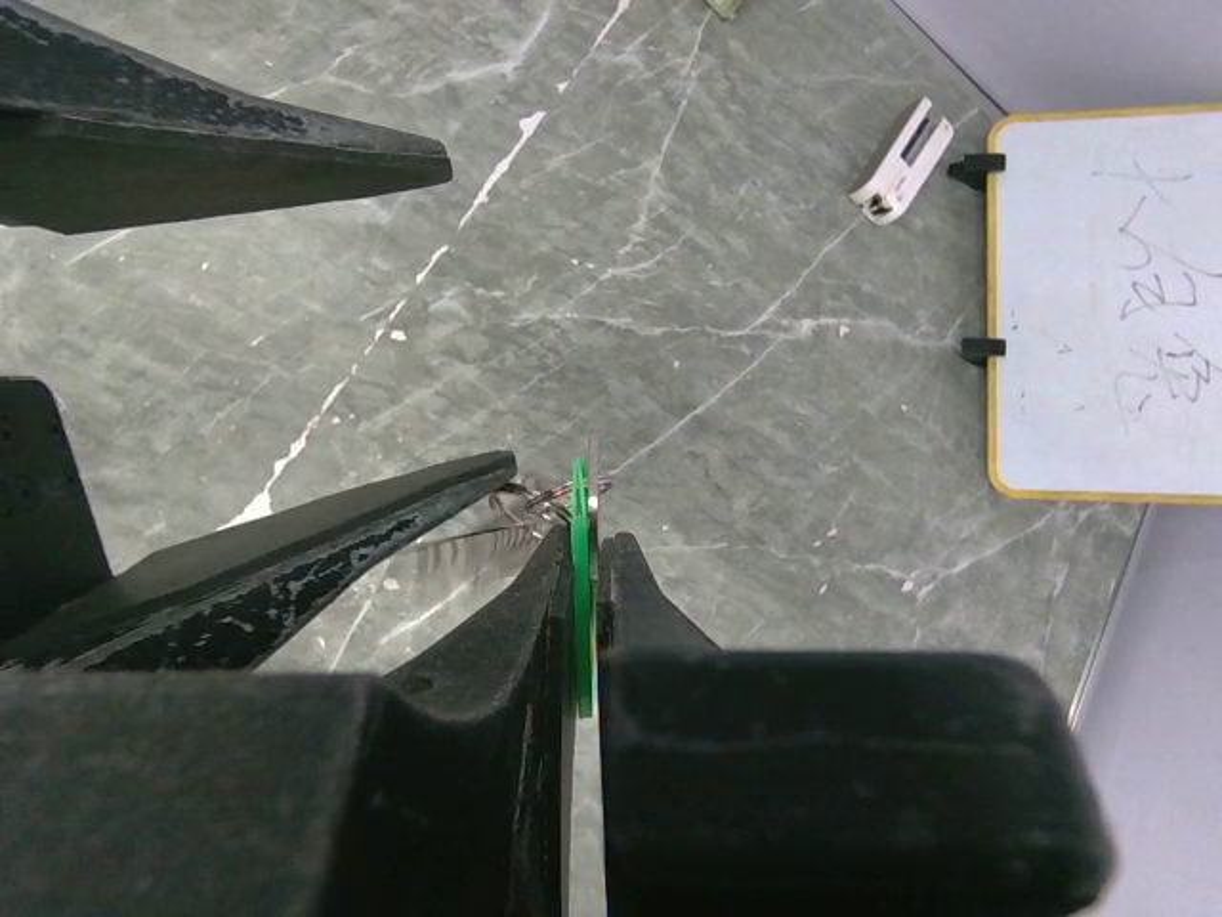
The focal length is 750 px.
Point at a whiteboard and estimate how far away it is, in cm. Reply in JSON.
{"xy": [1104, 201], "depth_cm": 56.4}
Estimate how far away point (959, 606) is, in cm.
57.0
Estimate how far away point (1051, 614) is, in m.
0.605
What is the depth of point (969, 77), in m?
0.640
